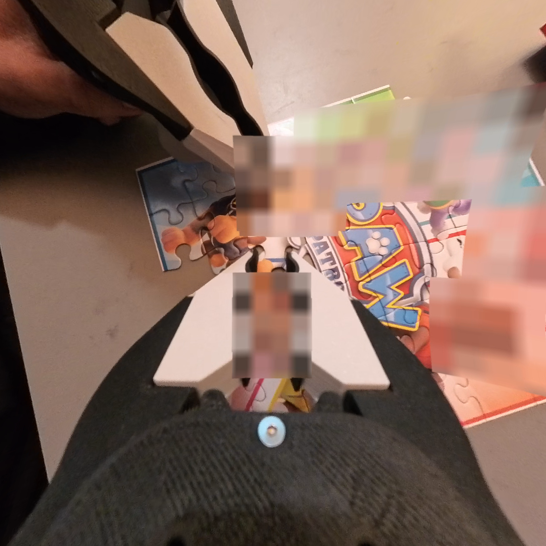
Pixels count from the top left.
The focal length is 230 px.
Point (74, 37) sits 0.079 meters from the camera.
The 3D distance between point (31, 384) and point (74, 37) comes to 0.196 meters.
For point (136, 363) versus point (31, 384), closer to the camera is point (136, 363).
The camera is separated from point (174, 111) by 0.102 meters.
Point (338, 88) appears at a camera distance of 0.171 meters.
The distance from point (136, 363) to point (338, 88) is 0.214 meters.
